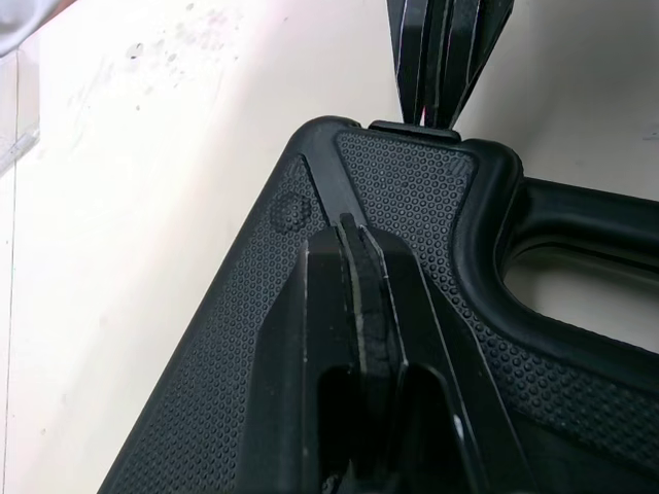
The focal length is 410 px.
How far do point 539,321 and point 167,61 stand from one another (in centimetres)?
33.7

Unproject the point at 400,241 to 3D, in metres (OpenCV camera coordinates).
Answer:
(0.015, -0.001, 0.086)

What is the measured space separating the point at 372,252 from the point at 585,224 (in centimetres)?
6.0

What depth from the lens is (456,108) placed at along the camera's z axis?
0.383 feet

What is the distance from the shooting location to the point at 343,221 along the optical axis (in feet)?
0.331

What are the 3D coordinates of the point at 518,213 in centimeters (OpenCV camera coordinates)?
(5.0, -0.8, 10.7)

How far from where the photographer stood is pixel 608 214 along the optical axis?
0.327 ft

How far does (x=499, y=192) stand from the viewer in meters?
0.098

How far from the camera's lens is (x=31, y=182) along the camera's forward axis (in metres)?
0.338

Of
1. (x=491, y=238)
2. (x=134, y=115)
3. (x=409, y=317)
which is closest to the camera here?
(x=409, y=317)

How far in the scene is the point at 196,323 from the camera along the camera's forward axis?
0.118 metres

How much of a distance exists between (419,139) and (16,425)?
258mm

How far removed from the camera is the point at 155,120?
0.287 metres

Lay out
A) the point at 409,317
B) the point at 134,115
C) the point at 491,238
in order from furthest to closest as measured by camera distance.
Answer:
the point at 134,115 > the point at 491,238 > the point at 409,317

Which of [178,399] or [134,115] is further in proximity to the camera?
[134,115]

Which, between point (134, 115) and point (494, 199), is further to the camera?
point (134, 115)

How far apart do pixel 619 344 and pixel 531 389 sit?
0.064 ft

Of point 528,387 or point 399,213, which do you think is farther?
point 399,213

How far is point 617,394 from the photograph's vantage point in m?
0.070

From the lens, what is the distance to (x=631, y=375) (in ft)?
0.231

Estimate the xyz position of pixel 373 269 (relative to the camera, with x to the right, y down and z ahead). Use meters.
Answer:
(0.008, 0.004, 0.075)

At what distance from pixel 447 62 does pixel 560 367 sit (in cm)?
8.4
